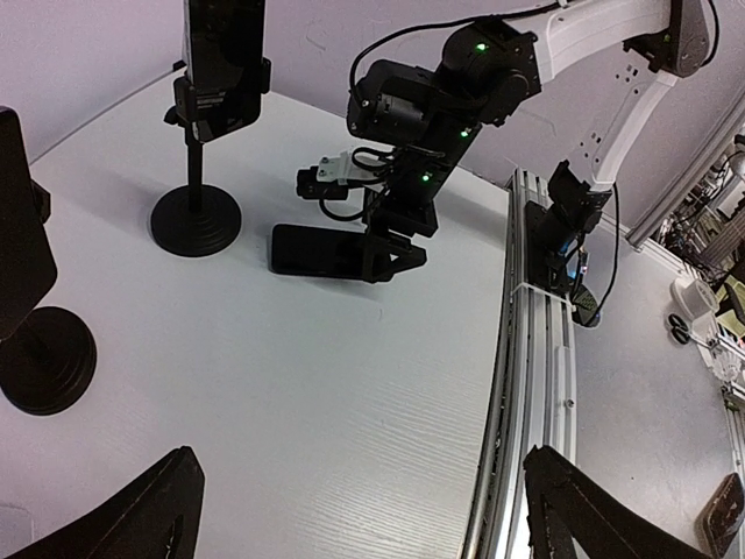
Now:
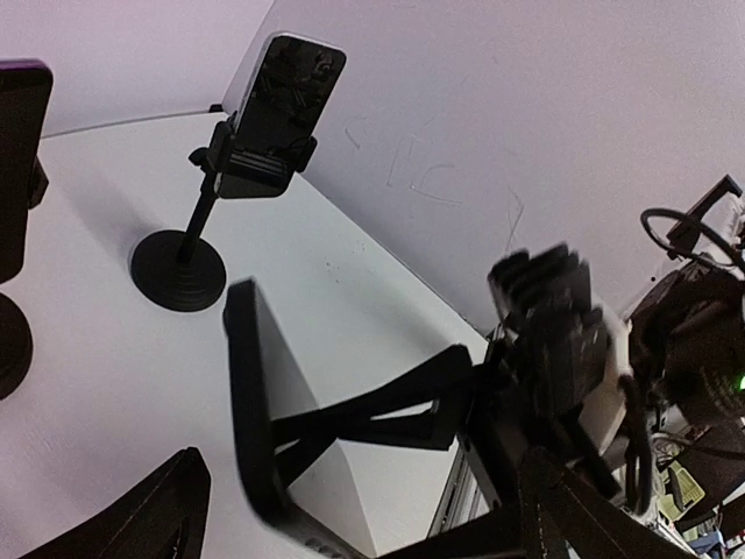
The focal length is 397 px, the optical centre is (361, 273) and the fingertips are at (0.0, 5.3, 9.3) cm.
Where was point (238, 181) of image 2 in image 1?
[212, 122]
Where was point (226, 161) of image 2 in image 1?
[194, 110]
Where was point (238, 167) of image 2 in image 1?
[207, 110]
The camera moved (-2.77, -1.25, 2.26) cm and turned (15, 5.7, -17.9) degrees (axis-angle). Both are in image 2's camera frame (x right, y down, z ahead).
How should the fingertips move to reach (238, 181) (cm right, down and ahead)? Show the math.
Same point in image 1: (212, 122)
Lens distortion: too large to triangulate
Estimated depth ≈ 30.7 cm
Right of the camera ≈ -10.1 cm
Down from the camera ≈ -7.5 cm
From the fingertips = (right, down, depth) - fingertips = (-10.1, -7.5, 30.7) - (0.0, 5.3, 9.3) = (-10.1, -12.8, 21.4) cm
Would closing now pinch that exact spot? no
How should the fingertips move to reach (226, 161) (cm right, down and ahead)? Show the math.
Same point in image 1: (194, 110)
Lens distortion: too large to triangulate
Estimated depth ≈ 28.6 cm
Right of the camera ≈ -10.4 cm
Down from the camera ≈ -8.6 cm
From the fingertips = (right, down, depth) - fingertips = (-10.4, -8.6, 28.6) - (0.0, 5.3, 9.3) = (-10.4, -13.9, 19.3) cm
Would closing now pinch that exact spot? no
